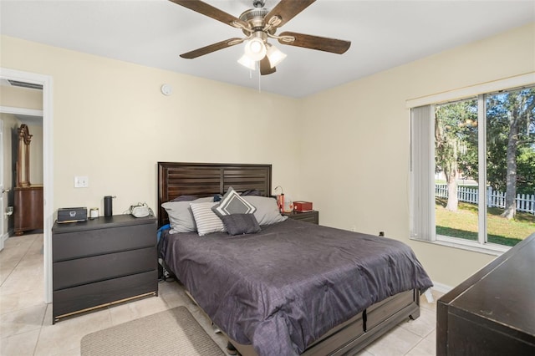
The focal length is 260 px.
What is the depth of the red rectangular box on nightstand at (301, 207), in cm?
404.7
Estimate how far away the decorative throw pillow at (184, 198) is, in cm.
318.8
